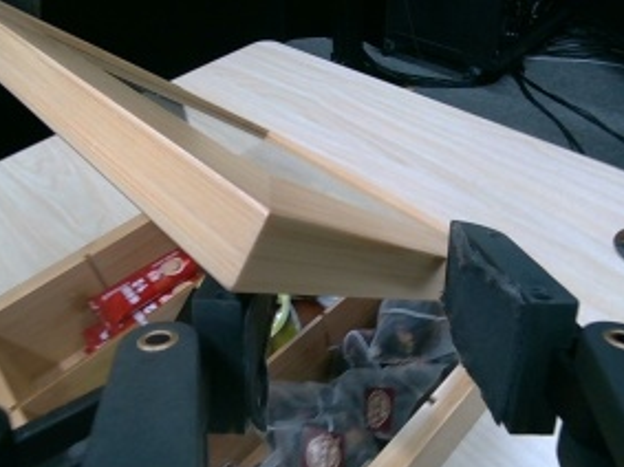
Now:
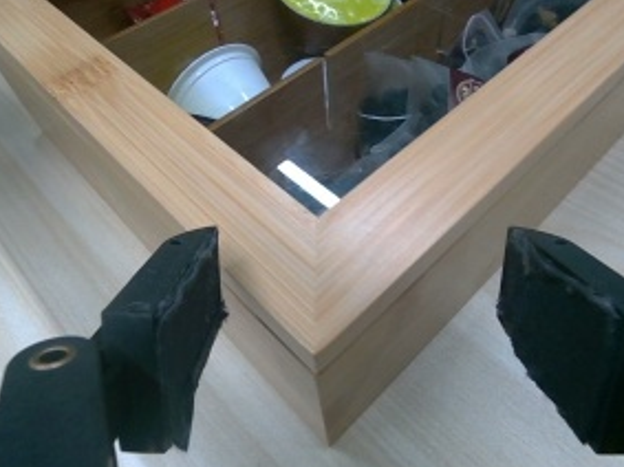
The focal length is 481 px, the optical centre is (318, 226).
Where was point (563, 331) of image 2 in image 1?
on the gripper
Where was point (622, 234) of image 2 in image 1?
out of view
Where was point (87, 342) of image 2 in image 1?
on the gripper
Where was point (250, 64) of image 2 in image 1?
hidden
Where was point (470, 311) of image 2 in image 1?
out of view
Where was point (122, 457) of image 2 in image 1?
out of view
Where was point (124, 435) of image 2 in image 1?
on the gripper
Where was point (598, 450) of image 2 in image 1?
on the gripper
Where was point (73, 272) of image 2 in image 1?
out of view
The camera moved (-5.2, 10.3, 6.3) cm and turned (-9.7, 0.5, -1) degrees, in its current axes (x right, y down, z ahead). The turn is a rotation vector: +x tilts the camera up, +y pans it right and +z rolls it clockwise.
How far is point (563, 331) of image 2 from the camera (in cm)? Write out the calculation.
Same point in image 1: it moves with the camera, so can't triangulate
Depth ~ 7.7 cm
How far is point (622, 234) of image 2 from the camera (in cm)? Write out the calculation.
Same point in image 1: out of view, so can't triangulate
Depth ~ 20.6 cm
